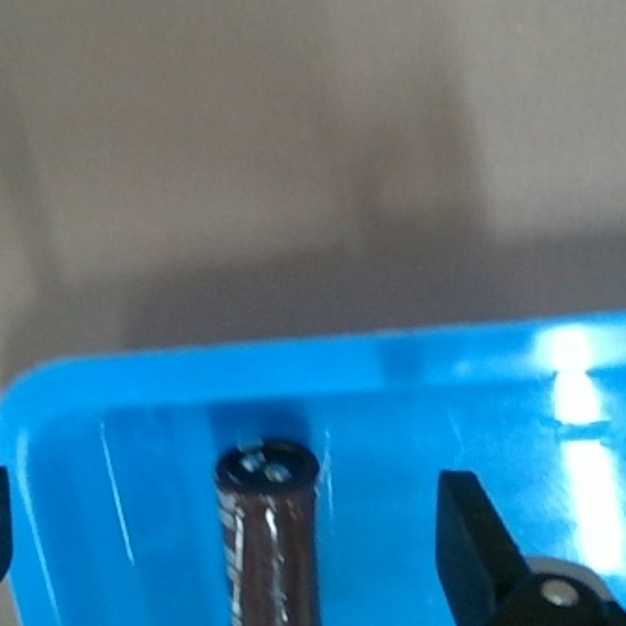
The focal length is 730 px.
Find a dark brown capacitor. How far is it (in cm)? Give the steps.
Position in the image: (266, 479)
Opposite edges: (226, 559), (314, 557)
Size in pixels = sqrt((314 - 226)^2 + (559 - 557)^2) = 88 px
Physical size ≈ 2.4 cm
Distance from the camera = focal length * physical size / size in pixels = 730 * 2.4 / 88 = 19.9 cm
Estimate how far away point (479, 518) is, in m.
0.129
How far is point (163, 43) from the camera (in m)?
0.195
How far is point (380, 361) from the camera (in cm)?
17.3
